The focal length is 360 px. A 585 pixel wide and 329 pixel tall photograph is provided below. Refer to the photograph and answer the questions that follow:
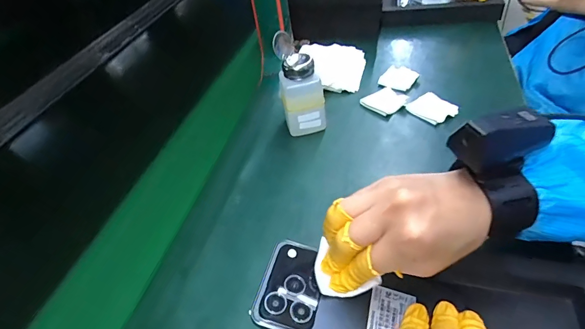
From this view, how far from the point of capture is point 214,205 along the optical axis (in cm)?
43.5

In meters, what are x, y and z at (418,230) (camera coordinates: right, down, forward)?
(0.080, 0.042, 0.230)

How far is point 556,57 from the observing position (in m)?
0.774

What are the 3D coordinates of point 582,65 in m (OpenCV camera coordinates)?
(0.593, -0.203, 0.742)

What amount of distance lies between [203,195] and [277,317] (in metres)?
0.226

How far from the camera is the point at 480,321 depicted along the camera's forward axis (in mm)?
259

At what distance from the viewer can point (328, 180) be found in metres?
0.458

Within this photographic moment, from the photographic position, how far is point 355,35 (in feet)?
2.288

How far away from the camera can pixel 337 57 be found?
0.639 metres

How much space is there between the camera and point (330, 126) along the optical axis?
1.697 ft

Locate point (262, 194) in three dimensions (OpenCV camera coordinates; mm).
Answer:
(-36, 37, 443)

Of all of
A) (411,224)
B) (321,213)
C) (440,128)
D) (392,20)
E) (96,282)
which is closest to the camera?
(411,224)

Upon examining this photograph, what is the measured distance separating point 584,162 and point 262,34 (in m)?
0.448

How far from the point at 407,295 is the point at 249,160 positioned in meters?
0.265

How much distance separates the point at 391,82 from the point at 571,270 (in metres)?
0.353

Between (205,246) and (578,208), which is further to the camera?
(205,246)

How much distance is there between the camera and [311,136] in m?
0.503

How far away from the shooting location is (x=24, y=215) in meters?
0.899

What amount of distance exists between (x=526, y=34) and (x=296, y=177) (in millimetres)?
804

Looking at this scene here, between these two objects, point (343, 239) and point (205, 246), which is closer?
point (343, 239)

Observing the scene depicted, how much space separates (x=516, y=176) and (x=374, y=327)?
0.499 feet

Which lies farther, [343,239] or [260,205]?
[260,205]

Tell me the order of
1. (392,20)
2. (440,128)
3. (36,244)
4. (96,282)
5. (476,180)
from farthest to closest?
(36,244)
(392,20)
(440,128)
(96,282)
(476,180)
